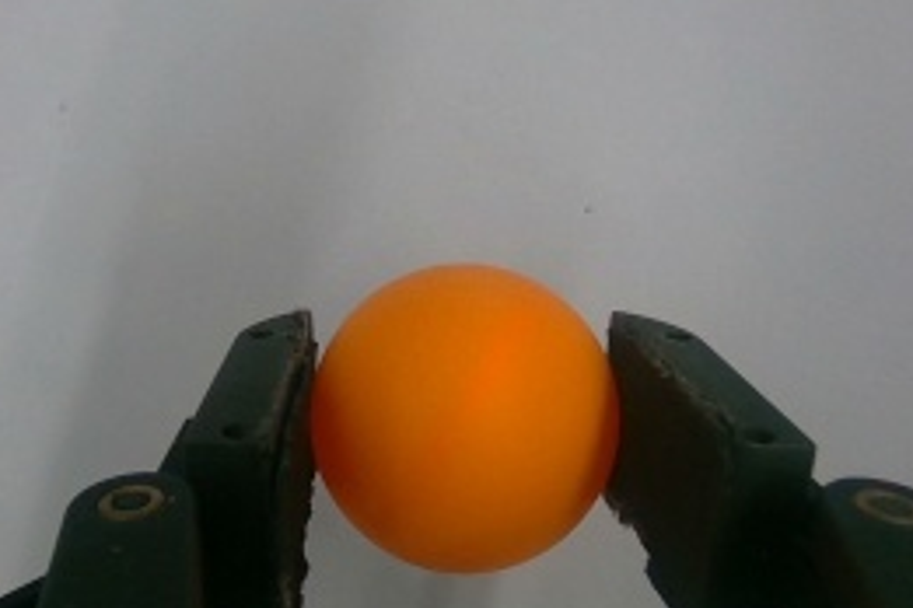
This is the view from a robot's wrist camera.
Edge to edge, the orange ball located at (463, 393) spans 3.4 centimetres.
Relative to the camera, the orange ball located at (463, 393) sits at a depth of 7.7 centimetres.
